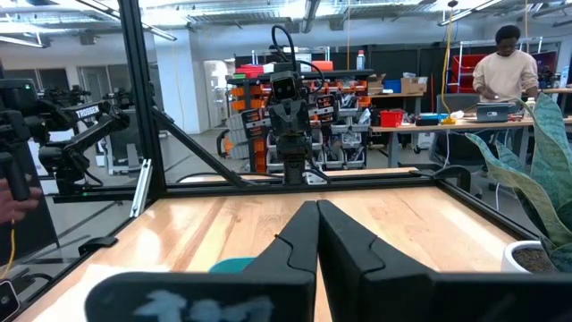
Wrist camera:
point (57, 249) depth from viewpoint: 2.017m
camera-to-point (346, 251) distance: 0.067m
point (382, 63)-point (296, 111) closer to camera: Point (296, 111)
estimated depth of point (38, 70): 4.219m
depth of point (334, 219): 0.085m
